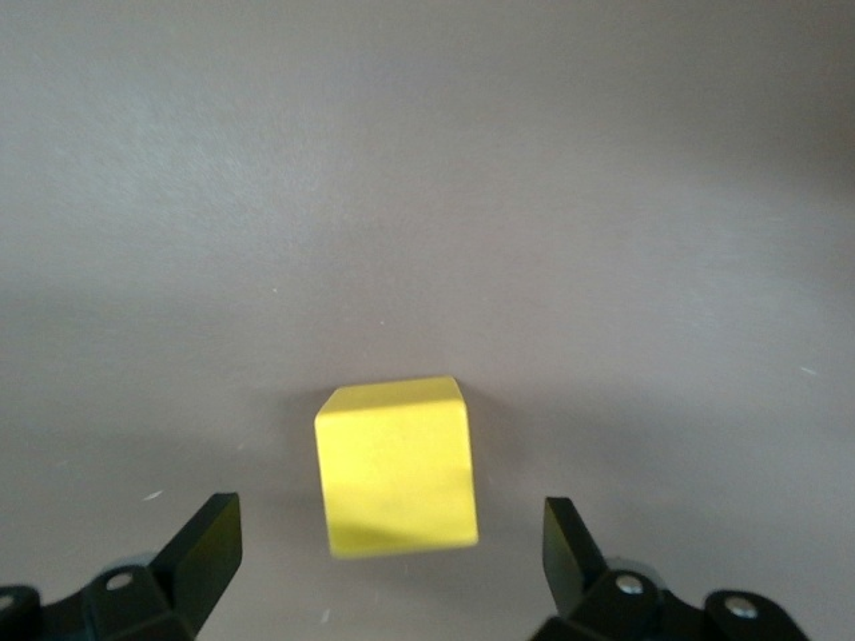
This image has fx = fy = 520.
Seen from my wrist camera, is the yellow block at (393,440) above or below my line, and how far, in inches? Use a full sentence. In the wrist camera image, the vertical offset of the yellow block at (393,440) from the gripper's pointing line is 0.8 inches up.
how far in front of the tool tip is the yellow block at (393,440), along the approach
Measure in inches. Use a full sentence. Projected onto the approach axis, the distance from the fingertips to the yellow block at (393,440) comes to 0.4 inches.
